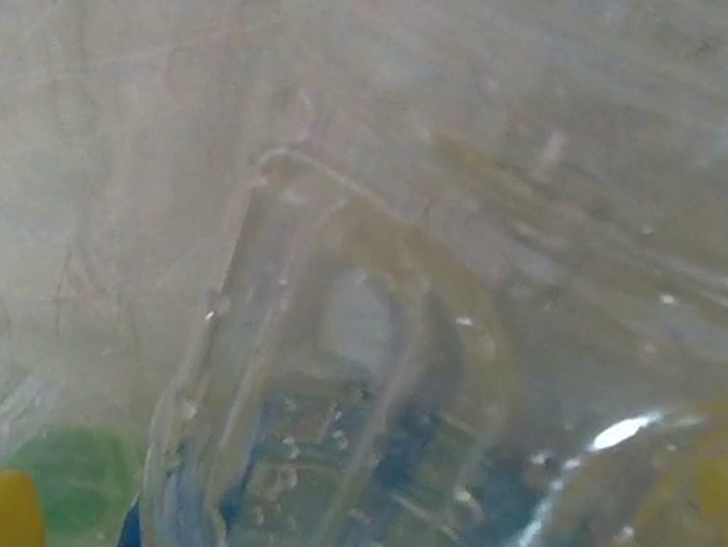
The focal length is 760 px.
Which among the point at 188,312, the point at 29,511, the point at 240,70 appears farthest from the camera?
the point at 188,312

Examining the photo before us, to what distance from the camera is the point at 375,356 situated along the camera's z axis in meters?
0.115

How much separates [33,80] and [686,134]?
10.4 centimetres

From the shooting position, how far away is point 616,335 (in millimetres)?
102

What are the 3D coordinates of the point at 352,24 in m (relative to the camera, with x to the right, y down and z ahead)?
(-0.002, -0.035, 0.105)

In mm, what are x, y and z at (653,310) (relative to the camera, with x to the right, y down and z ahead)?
(38, 5, 101)

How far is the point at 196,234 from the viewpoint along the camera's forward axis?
0.420 ft

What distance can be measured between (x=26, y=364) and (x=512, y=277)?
0.337 ft

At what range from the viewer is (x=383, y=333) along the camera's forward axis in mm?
114

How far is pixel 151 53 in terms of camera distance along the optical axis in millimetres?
118

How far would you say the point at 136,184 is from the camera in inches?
5.04

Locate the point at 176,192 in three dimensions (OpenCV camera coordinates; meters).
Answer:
(-0.031, -0.014, 0.126)

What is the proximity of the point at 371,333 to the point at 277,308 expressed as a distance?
0.056 feet

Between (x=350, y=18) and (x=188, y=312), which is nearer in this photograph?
(x=350, y=18)

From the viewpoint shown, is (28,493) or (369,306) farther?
(369,306)

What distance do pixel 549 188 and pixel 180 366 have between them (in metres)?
0.075

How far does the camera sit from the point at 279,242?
0.120 m

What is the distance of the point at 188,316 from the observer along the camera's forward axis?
0.442ft

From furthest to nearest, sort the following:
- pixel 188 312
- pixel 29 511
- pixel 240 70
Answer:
pixel 188 312, pixel 240 70, pixel 29 511

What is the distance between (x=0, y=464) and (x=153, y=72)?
0.317 feet

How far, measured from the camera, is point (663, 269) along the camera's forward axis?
0.326 ft

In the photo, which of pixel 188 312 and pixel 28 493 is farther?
pixel 188 312
